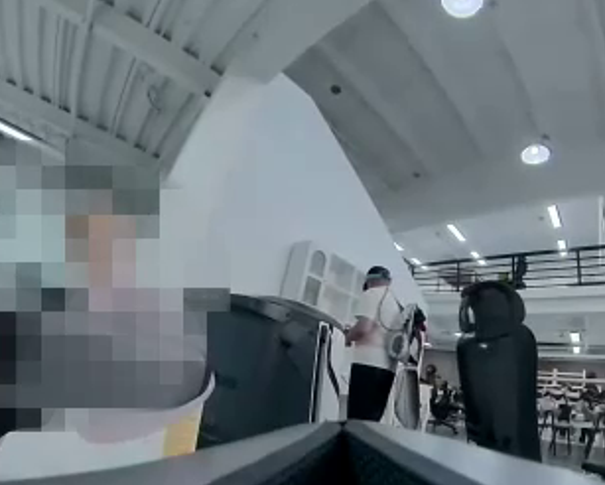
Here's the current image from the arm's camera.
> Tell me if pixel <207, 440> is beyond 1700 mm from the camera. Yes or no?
no
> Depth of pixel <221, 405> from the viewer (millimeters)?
967
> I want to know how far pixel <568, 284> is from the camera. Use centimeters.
402.9
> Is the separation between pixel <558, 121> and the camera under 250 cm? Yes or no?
no
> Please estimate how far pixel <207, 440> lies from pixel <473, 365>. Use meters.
0.984
